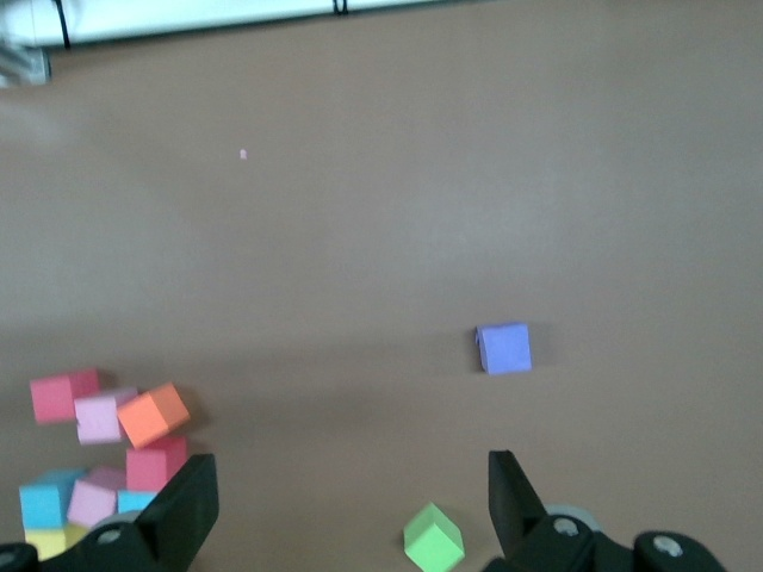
A grasp on the loose purple cube @ column 504, row 347 requires a jaw opening of about 7 cm.
The segment joining the loose purple cube @ column 504, row 347 and the green cube @ column 434, row 538 has a length of 28 cm.
